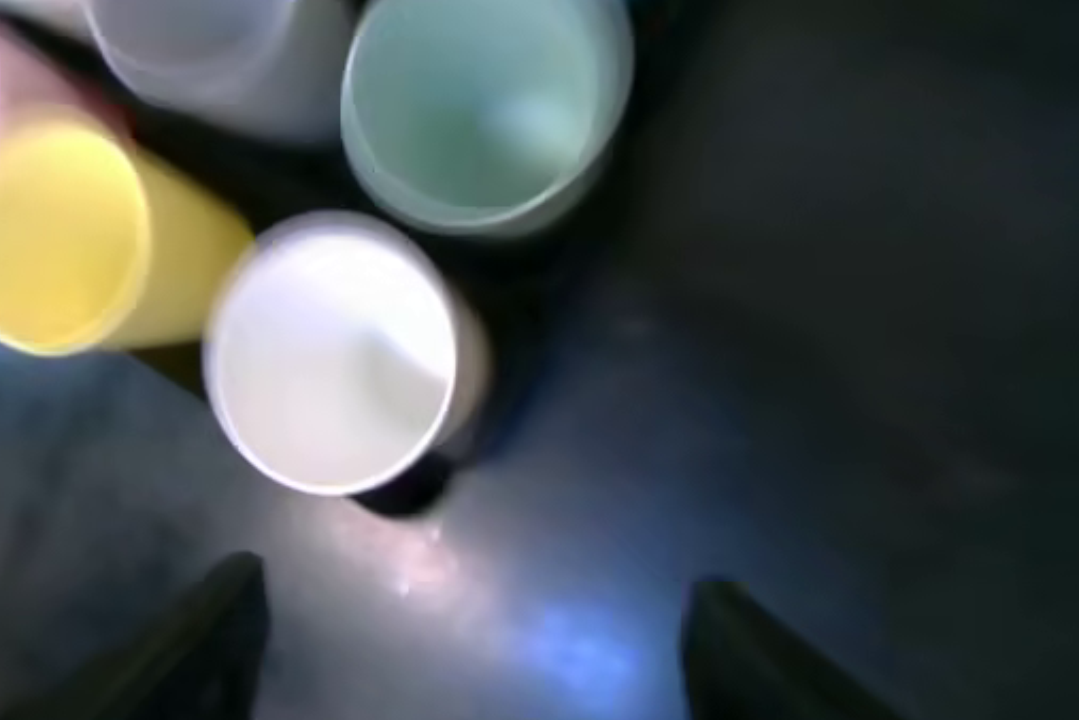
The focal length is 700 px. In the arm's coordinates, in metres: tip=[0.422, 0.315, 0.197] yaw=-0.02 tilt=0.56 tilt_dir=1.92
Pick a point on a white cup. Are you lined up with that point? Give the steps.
White cup: pixel (330, 356)
Where the gripper would land: (578, 459)
Offset right in the image ≈ -0.075 m
Offset up in the image ≈ 0.037 m
Image right, in the arm's axes = (cos(yaw), sin(yaw)) = (cos(-0.02), sin(-0.02)) = (1.000, -0.020)
Image up, in the arm's axes = (-sin(yaw), cos(yaw)) = (0.020, 1.000)
Move = offset right × image right + offset up × image up = -0.075 × (1.000, -0.020) + 0.037 × (0.020, 1.000) = (-0.074, 0.038) m
New position = tip + move = (0.422, 0.315) + (-0.074, 0.038) = (0.348, 0.353) m
Distance to move = √((-0.074)² + 0.038²) = 0.083 m
Lined up (within 0.02 m)? 0.083 ≥ 0.02, so no
